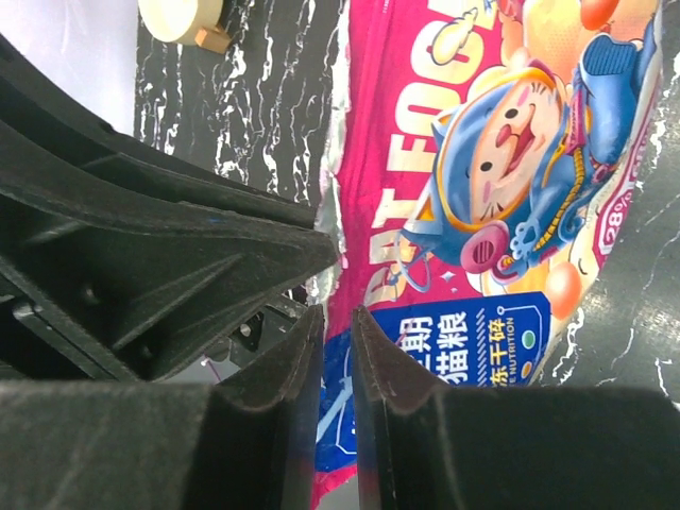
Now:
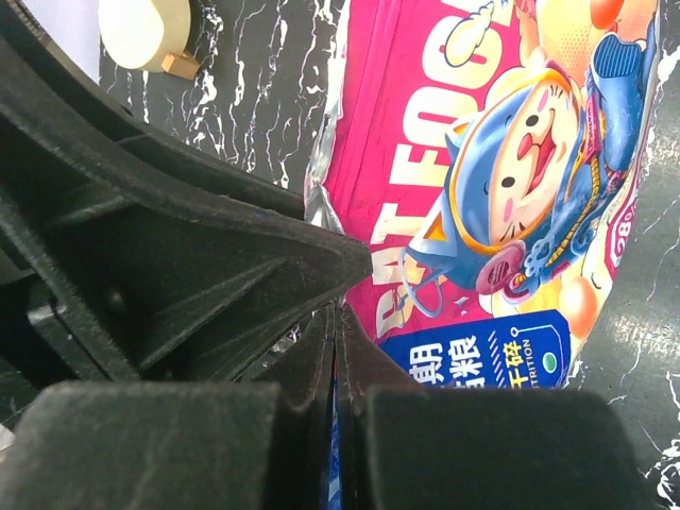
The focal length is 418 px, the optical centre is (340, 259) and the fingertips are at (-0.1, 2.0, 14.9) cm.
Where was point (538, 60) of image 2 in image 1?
[520, 59]
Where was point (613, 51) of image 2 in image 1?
[605, 50]
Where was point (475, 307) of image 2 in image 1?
[465, 285]
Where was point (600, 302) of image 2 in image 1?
[585, 287]
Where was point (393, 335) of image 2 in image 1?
[385, 307]
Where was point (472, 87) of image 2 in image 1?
[455, 83]
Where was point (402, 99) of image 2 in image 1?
[394, 94]
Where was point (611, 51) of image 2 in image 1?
[603, 50]
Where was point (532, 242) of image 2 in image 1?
[514, 224]
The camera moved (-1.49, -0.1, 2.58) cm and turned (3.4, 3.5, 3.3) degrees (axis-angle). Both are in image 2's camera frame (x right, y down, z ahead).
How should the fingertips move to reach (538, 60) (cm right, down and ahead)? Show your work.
In image 1: (520, 59)
Lens distortion: small
Without the rotation = (520, 59) rotated by (-3.4, -3.5, -3.3) degrees = (476, 84)
Shift in x = 476 - 538 = -62 px
Pixels from centre = 476 - 340 = 136 px
Depth = (focal length · move right - pixels from centre · move ahead) / shift = (418 · (-1.49) - 136 · 2.58) / (-62) = (-622.82 - 350.88) / (-62) = -973.7 / (-62) = 15.7 cm
Right of the camera = (x - centre x) · depth / focal length = (538 - 340) · 15.7 / 418 = 7.4 cm
Down from the camera = (y - centre y) · depth / focal length = (60 - 259) · 15.7 / 418 = -7.5 cm
Offset = (right, down, depth) - fingertips = (7.4, -7.5, 15.7) - (-0.1, 2.0, 14.9) = (7.5, -9.5, 0.8) cm
Between the fingers? no
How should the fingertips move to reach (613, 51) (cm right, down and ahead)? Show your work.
In image 1: (605, 50)
Lens distortion: small
Without the rotation = (605, 50) rotated by (-3.4, -3.5, -3.3) degrees = (553, 73)
Shift in x = 553 - 613 = -60 px
Pixels from centre = 553 - 340 = 213 px
Depth = (focal length · move right - pixels from centre · move ahead) / shift = (418 · (-1.49) - 213 · 2.58) / (-60) = (-622.82 - 549.54) / (-60) = -1172.36 / (-60) = 19.5 cm
Right of the camera ≈ 12.9 cm
Down from the camera ≈ -9.8 cm
Offset = (right, down, depth) - fingertips = (12.9, -9.8, 19.5) - (-0.1, 2.0, 14.9) = (13.0, -11.8, 4.6) cm
Between the fingers? no
